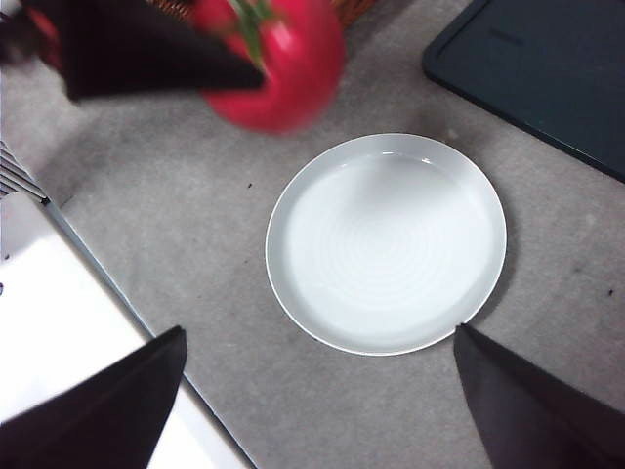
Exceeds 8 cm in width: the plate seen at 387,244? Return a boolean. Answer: true
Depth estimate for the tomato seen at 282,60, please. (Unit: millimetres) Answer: Roughly 186 mm.
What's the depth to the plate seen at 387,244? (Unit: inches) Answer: I'd estimate 13.8 in.
